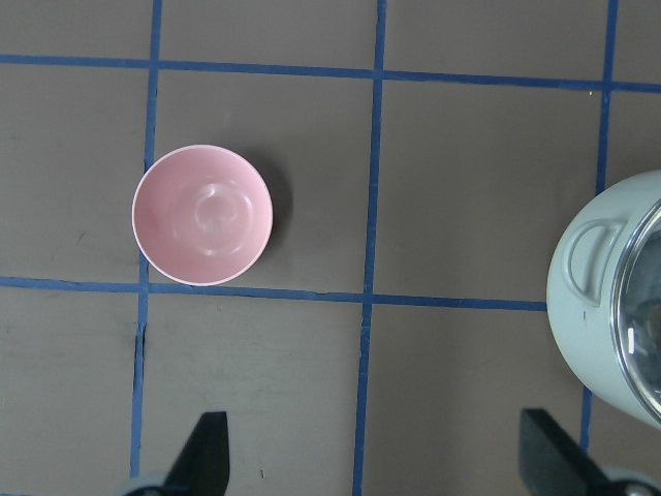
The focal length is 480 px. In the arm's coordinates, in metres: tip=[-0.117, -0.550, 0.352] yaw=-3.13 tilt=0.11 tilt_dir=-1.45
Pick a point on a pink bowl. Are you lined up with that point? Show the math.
Pink bowl: pixel (202, 211)
Spot straight below the gripper: (349, 304)
Error right in the picture: about -0.154 m
Error up in the picture: about 0.102 m
Picture right, in the arm's axes = (cos(yaw), sin(yaw)) = (cos(-3.13), sin(-3.13)) = (-1.000, -0.012)
Picture up, in the arm's axes = (-sin(yaw), cos(yaw)) = (0.012, -1.000)
Move = error right * picture right + error up * picture up = -0.154 * (-1.000, -0.012) + 0.102 * (0.012, -1.000) = (0.155, -0.100) m
New position = tip + move = (-0.117, -0.550) + (0.155, -0.100) = (0.038, -0.650) m
Distance to move = sqrt(0.155^2 + (-0.100)^2) = 0.184 m
Lined up (within 0.02 m)? 0.184 >= 0.02, so no
